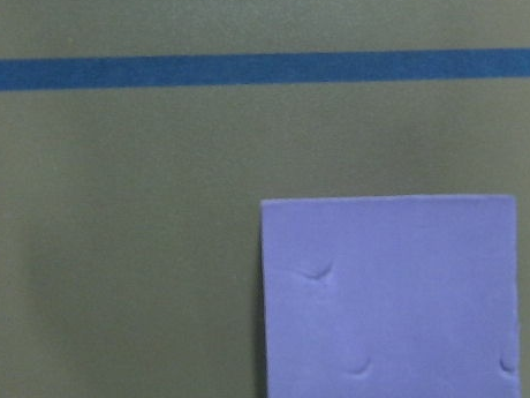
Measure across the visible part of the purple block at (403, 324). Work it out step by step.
Real size: about 6.1 cm
Opposite edges: (267, 328), (517, 321)
Apparent size = sqrt((517 - 267)^2 + (328 - 321)^2) = 250 px
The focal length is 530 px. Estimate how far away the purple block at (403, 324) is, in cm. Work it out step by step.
Distance = focal length * real size / apparent size = 530 * 6.1 / 250 = 12.9 cm
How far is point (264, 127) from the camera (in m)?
0.182
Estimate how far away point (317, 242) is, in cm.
12.5
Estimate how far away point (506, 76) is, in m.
0.188
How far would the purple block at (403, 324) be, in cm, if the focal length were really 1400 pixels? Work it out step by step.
Distance = focal length * real size / apparent size = 1400 * 6.1 / 250 = 34.2 cm
